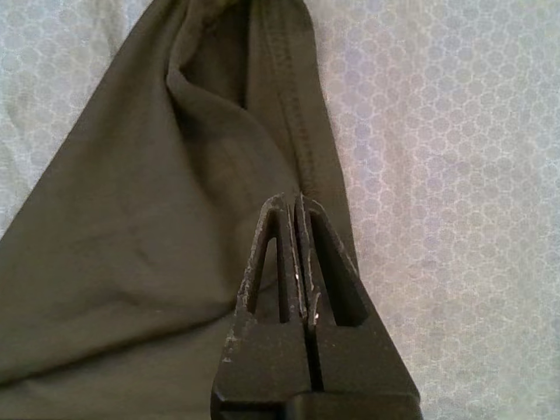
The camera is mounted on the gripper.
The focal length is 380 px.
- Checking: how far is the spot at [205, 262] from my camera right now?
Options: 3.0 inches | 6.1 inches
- 6.1 inches
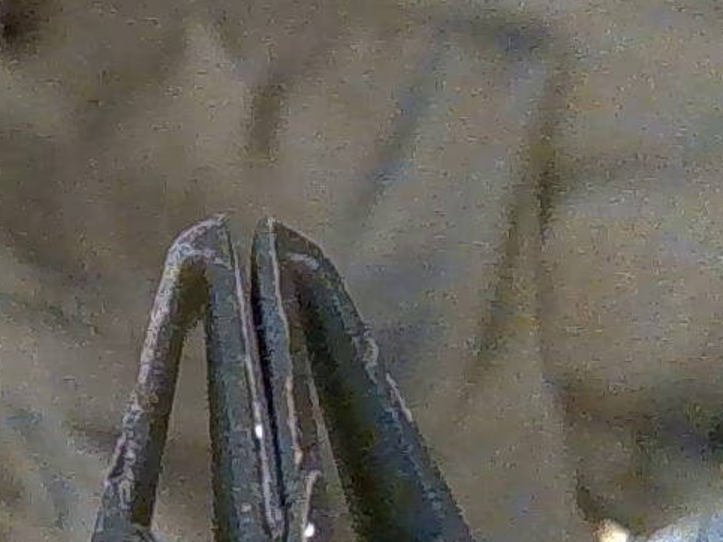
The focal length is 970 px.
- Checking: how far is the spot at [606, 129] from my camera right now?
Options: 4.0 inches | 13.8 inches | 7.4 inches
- 7.4 inches
